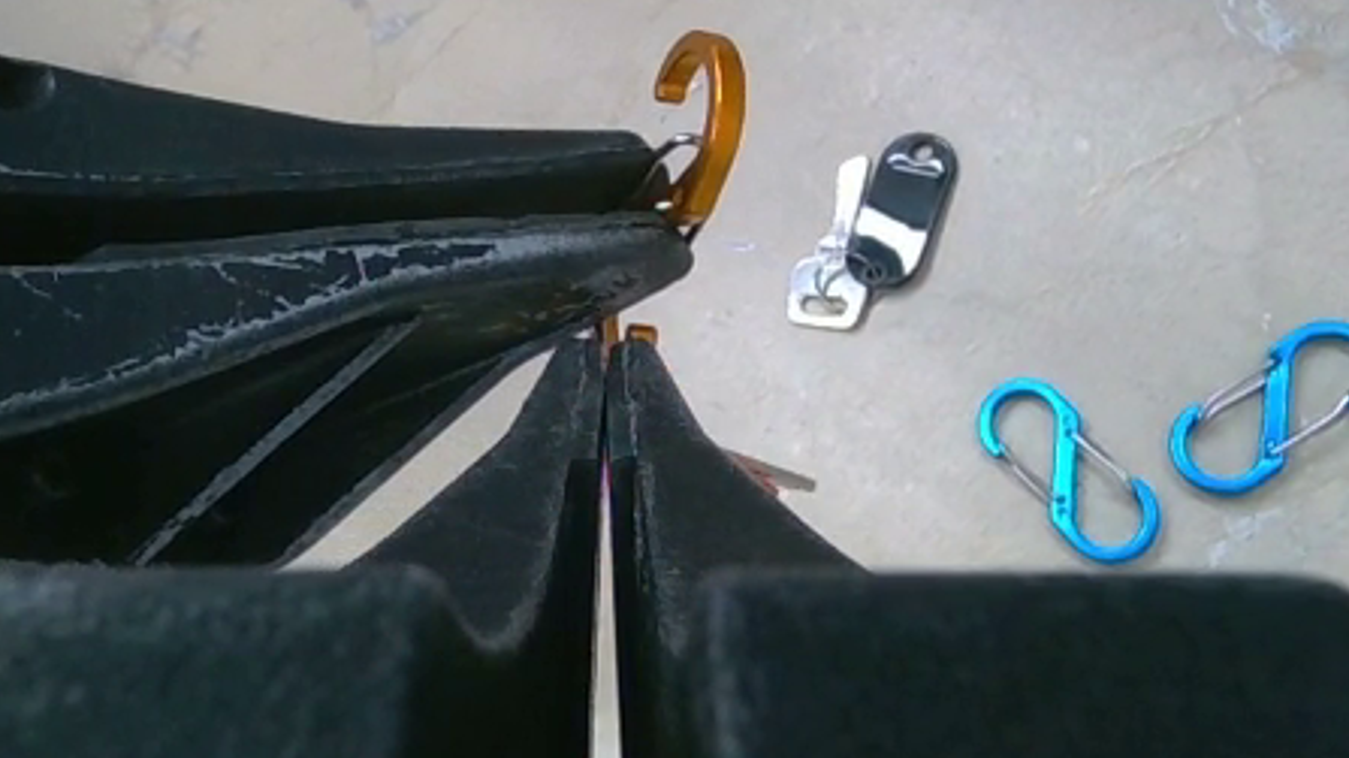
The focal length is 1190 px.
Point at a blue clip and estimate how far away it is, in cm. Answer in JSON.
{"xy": [1072, 445], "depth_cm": 29.1}
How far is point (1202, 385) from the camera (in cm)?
28.6
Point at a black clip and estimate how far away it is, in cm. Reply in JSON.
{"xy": [912, 182], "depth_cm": 33.8}
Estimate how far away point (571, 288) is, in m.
0.148
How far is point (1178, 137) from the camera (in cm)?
30.9
